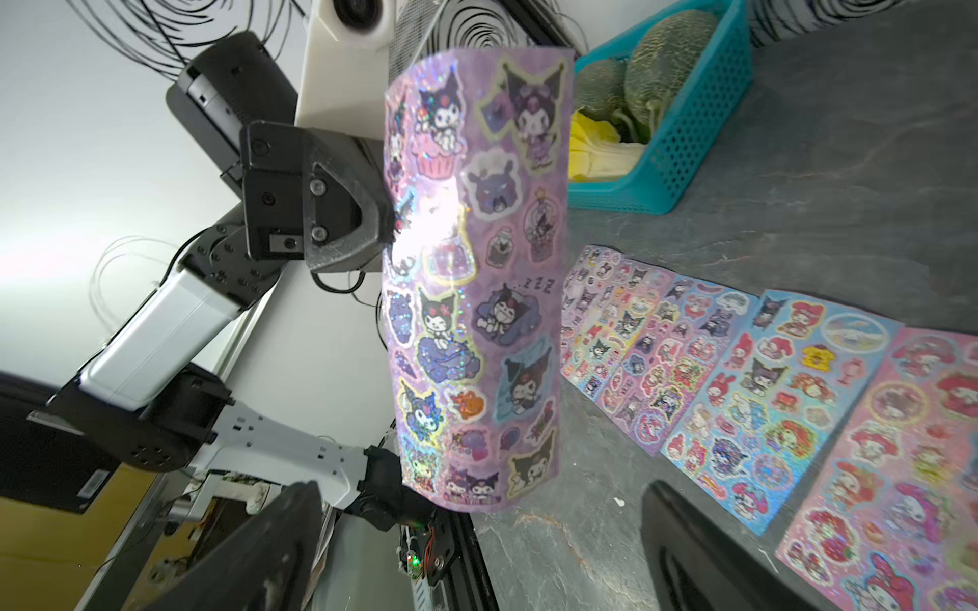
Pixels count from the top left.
* **alignment offset from the tool axis to the lilac sticker sheet at (x=477, y=141):** left: 0.002 m, then up: 0.083 m
* **the lilac sticker sheet at (x=477, y=141) ahead of fingertips along the gripper's pointing direction:** 0.049 m
